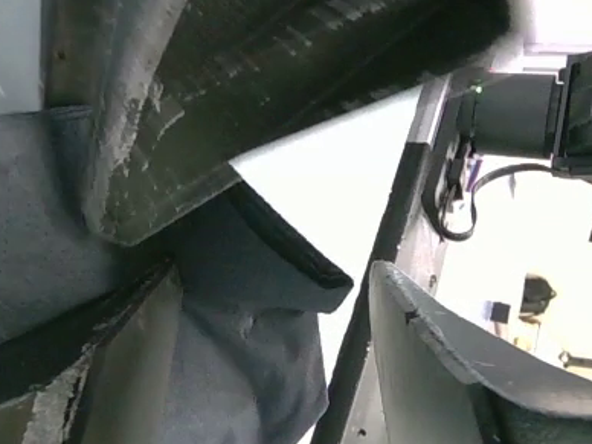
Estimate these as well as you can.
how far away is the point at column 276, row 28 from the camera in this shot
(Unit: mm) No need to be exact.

~93 mm.

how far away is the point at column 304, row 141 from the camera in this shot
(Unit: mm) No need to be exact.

~231 mm.

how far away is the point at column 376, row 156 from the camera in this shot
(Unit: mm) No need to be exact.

~310 mm.

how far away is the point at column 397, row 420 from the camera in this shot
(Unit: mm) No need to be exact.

~121 mm.

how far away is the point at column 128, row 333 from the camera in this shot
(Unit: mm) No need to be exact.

~107 mm.

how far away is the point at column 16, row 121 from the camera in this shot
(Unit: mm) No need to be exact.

~106 mm.

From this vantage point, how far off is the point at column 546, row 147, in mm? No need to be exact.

~417 mm.

